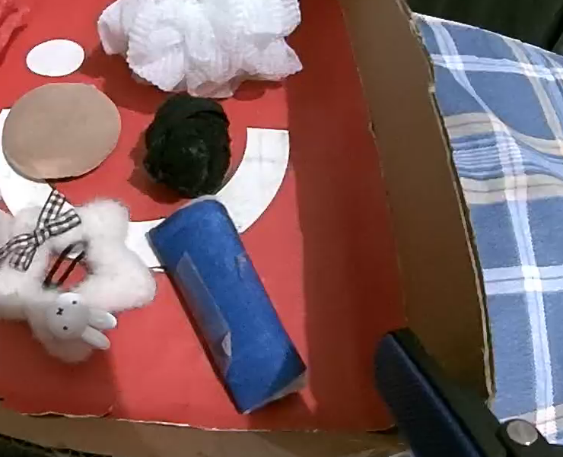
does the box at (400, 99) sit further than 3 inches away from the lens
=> yes
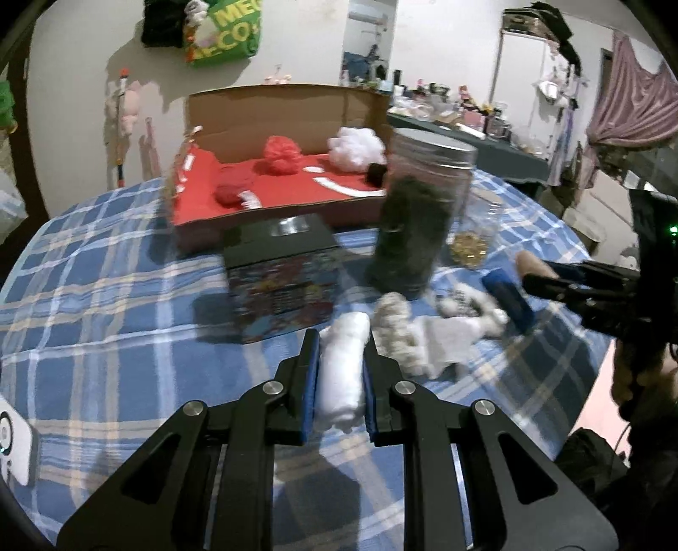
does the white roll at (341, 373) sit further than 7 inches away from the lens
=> no
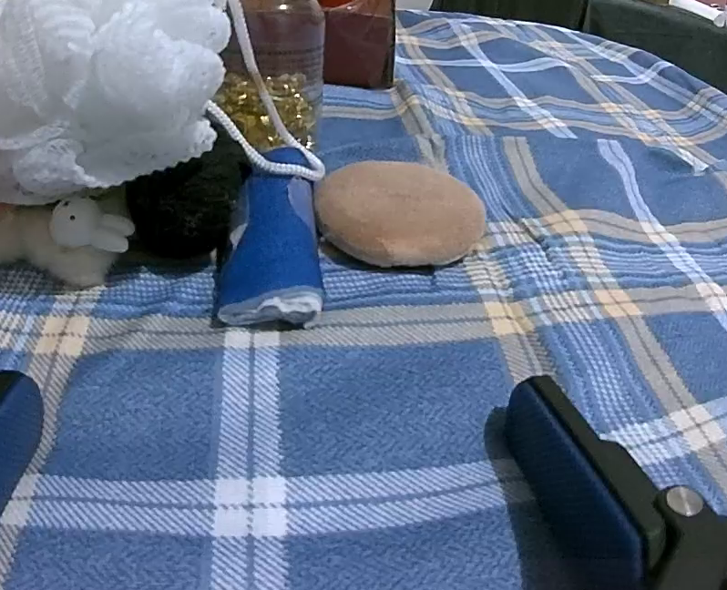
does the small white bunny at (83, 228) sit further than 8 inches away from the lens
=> no
